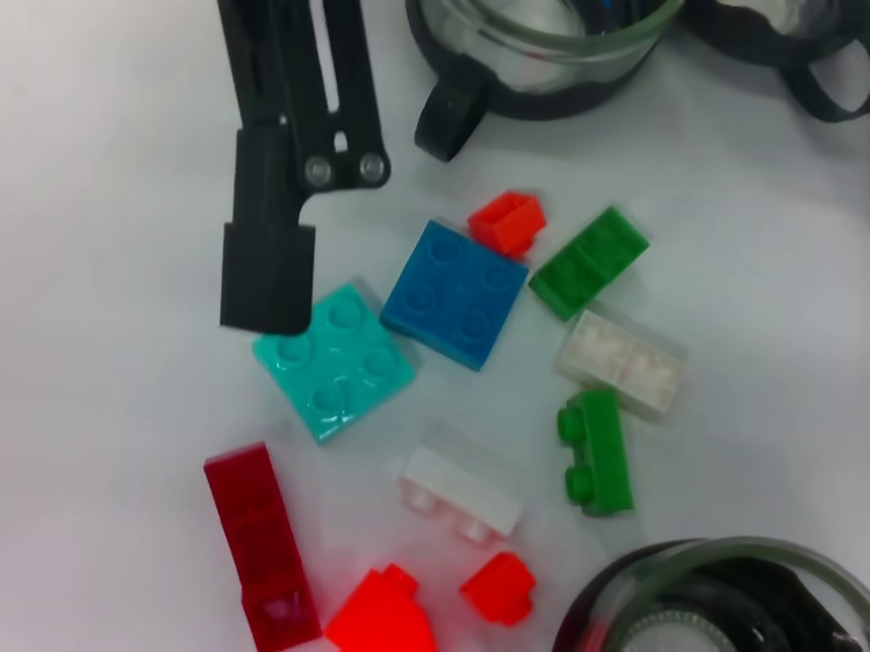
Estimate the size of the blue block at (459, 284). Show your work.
Actual size ≈ 3.1 cm
Edges: (429, 345), (479, 246)
Size in pixels = √((479 - 429)² + (345 - 246)²) = 111 px
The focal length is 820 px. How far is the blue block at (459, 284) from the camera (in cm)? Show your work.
Distance from the camera = focal length × actual size / size in pixels = 820 × 3.1 / 111 = 22.9 cm
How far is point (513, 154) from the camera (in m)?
0.245
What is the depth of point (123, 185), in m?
0.228
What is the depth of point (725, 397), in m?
0.234
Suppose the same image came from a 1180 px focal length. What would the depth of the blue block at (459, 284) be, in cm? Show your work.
Distance from the camera = focal length × actual size / size in pixels = 1180 × 3.1 / 111 = 33.0 cm
